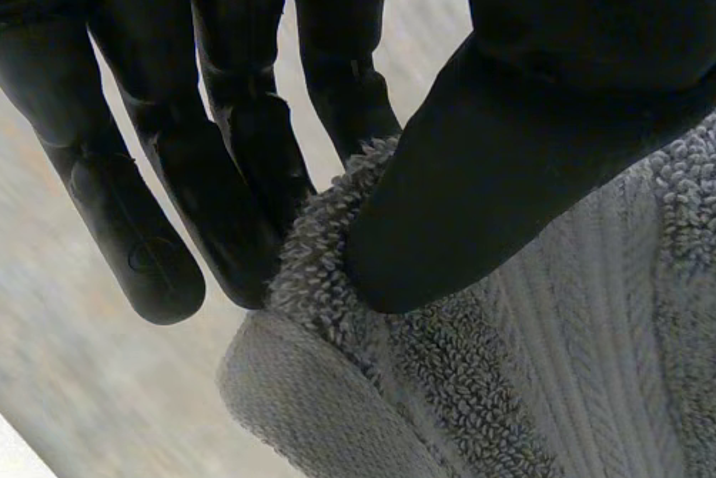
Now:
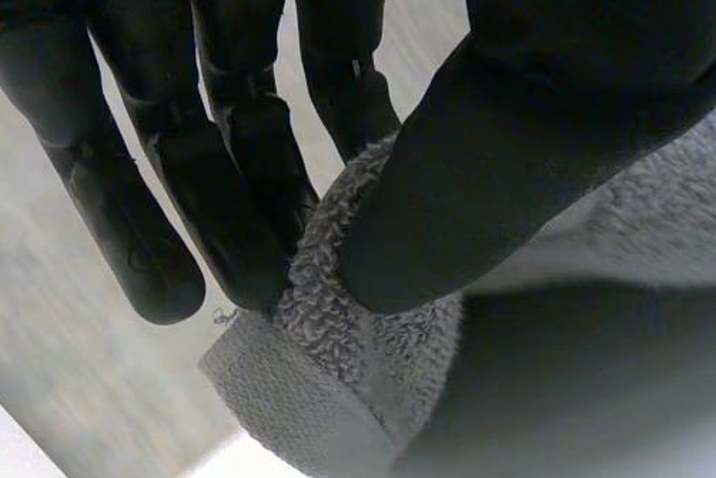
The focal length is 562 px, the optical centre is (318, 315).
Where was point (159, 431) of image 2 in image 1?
out of view
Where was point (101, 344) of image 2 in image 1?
out of view
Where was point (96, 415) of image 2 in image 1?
out of view
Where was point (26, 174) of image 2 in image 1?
[136, 351]
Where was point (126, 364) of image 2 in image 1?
out of view
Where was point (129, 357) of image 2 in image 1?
out of view
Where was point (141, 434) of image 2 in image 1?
out of view
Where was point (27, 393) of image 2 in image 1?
out of view
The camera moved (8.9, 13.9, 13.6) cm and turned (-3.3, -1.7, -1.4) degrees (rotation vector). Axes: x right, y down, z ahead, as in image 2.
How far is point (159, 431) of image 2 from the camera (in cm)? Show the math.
In image 1: out of view, so can't triangulate
Estimated depth ≈ 60.0 cm
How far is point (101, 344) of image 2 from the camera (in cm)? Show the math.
In image 1: out of view, so can't triangulate
Estimated depth ≈ 58.2 cm
